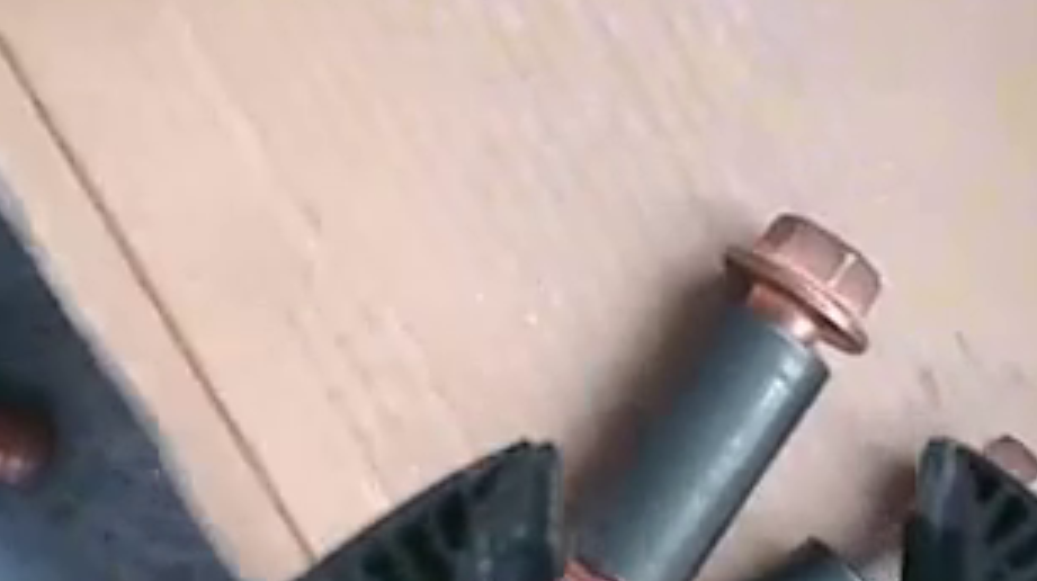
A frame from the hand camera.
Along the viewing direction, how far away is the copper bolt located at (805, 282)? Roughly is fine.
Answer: 18 cm
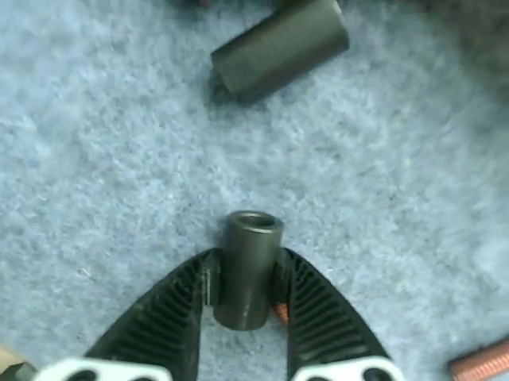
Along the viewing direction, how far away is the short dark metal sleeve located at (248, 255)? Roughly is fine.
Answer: 11 cm
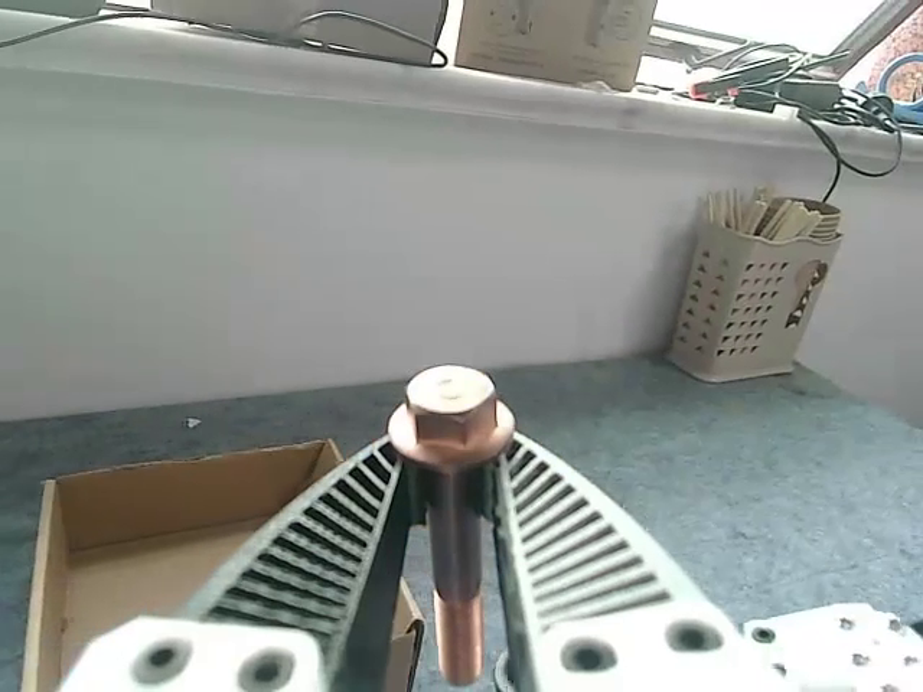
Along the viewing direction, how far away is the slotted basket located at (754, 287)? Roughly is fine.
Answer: 64 cm
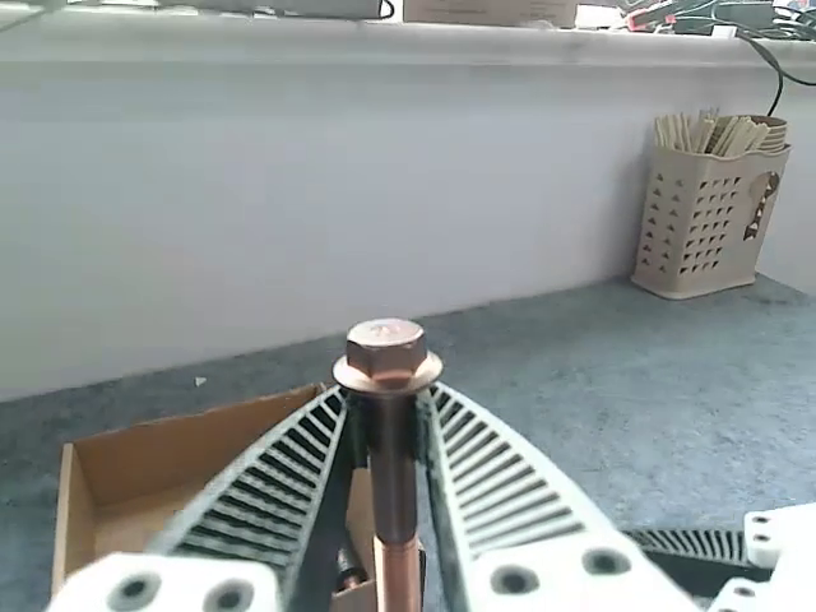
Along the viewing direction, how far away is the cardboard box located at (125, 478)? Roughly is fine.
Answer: 35 cm
